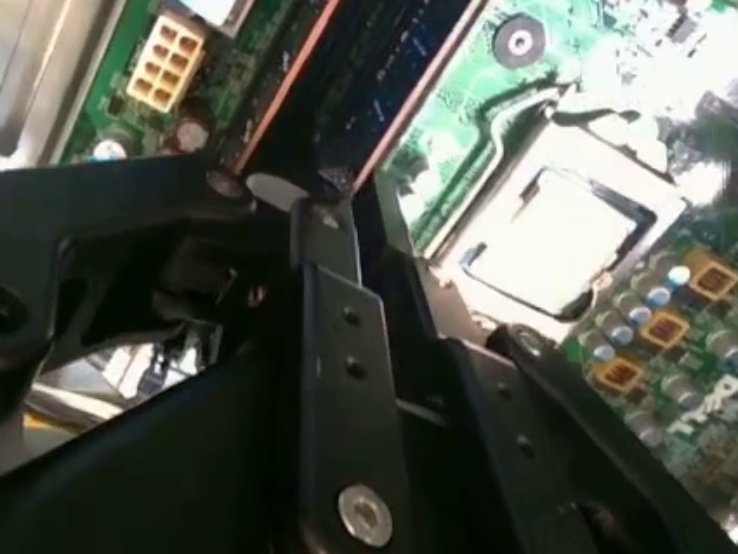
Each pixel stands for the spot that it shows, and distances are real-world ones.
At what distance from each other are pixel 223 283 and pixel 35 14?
0.098 metres

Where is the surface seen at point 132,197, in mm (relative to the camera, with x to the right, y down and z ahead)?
(-34, -11, 95)

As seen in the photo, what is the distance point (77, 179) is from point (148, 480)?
0.152 ft

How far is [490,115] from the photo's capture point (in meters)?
0.163

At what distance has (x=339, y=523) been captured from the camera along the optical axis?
6.2 centimetres

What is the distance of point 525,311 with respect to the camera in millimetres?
191

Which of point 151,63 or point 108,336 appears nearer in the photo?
point 108,336

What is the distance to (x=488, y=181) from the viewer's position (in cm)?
17.0

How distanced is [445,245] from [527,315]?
0.033 m

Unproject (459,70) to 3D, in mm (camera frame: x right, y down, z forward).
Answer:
(21, -48, 156)

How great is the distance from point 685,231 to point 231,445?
0.152 m

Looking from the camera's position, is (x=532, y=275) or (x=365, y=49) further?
(x=532, y=275)

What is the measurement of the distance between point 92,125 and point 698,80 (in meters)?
0.143

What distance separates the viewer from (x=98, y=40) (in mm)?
153

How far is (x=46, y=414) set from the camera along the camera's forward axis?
20.4 cm

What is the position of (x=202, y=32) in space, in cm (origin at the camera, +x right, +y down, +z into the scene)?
(-3.4, -5.0, 13.5)

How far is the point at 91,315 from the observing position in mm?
93

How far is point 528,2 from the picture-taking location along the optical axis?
150mm

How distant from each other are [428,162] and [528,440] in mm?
93

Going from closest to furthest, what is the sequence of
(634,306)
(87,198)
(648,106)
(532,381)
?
(87,198)
(532,381)
(648,106)
(634,306)

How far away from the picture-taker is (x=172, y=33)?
0.446 ft

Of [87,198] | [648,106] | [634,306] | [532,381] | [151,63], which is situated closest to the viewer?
[87,198]

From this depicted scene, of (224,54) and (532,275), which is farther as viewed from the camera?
(532,275)
